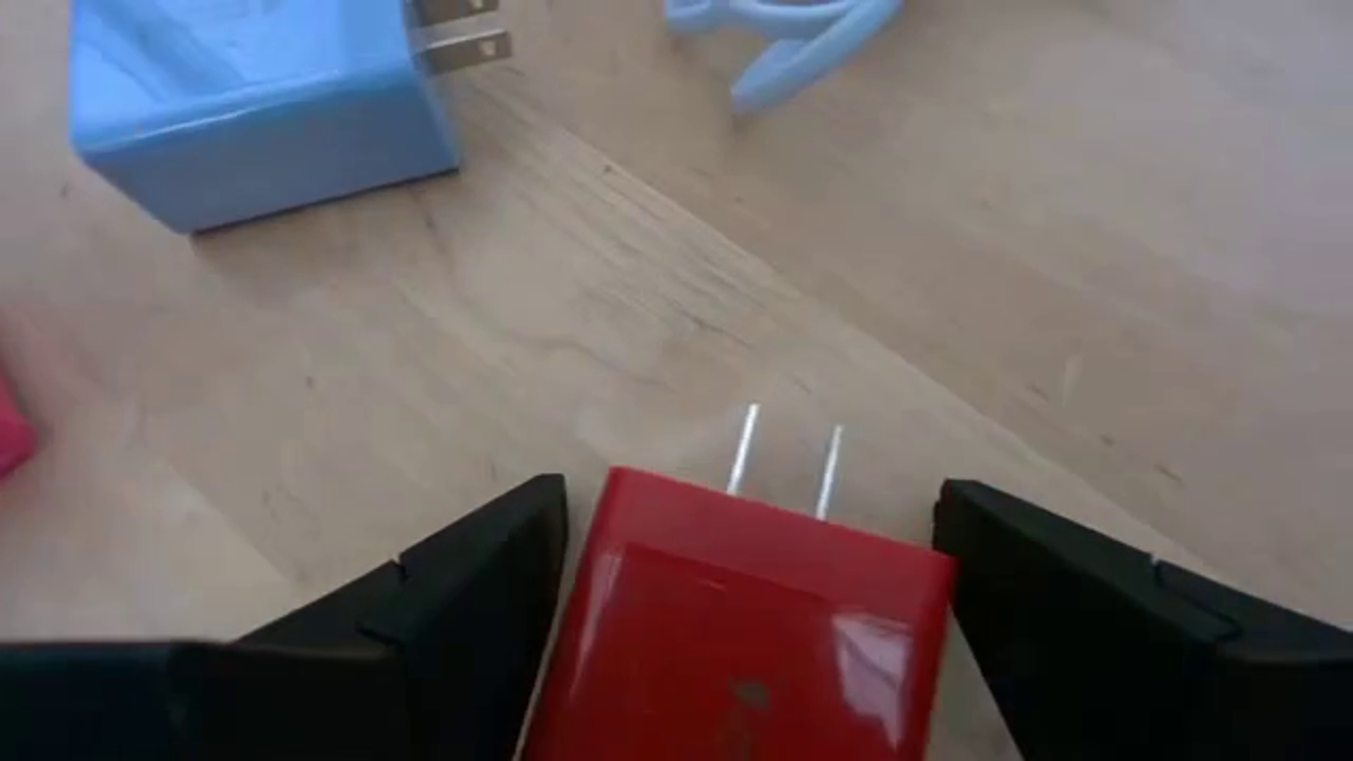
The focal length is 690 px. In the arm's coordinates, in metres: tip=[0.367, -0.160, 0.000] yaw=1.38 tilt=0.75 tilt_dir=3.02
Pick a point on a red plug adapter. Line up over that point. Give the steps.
Red plug adapter: pixel (738, 622)
Going straight down, the gripper lands at: (746, 500)
Error right in the picture ~ -0.002 m
Error up in the picture ~ -0.020 m
Picture right, in the arm's axes = (cos(yaw), sin(yaw)) = (cos(1.38), sin(1.38)) = (0.190, 0.982)
Picture up, in the arm's axes = (-sin(yaw), cos(yaw)) = (-0.982, 0.190)
Move = error right * picture right + error up * picture up = -0.002 * (0.190, 0.982) + (-0.020) * (-0.982, 0.190) = (0.019, -0.006) m
New position = tip + move = (0.367, -0.160) + (0.019, -0.006) = (0.386, -0.166) m
Distance to move = sqrt(0.019**2 + (-0.006)**2) = 0.01992 m
Lined up already (within 0.02 m)? 0.01992 < 0.02, so yes
